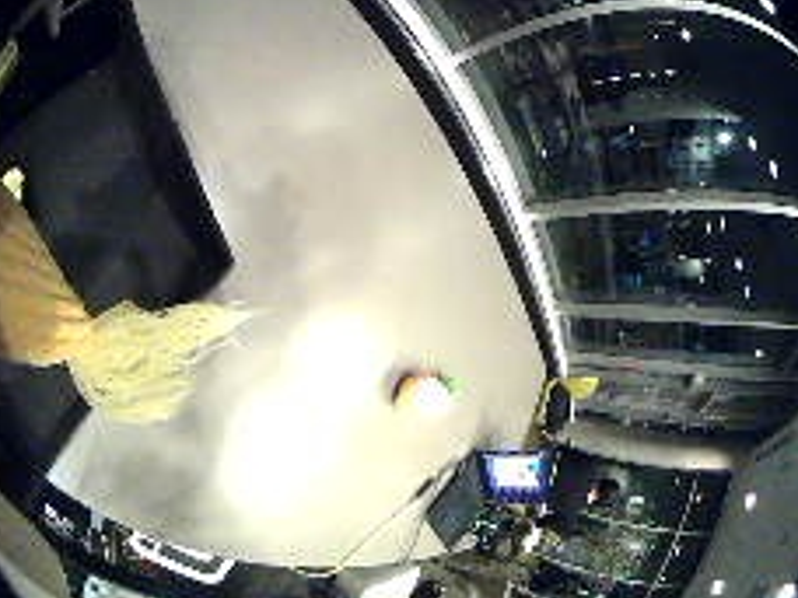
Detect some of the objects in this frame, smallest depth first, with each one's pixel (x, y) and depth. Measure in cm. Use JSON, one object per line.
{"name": "small round colorful object", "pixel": [432, 393], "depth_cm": 45.6}
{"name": "computer monitor", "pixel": [509, 477], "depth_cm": 72.4}

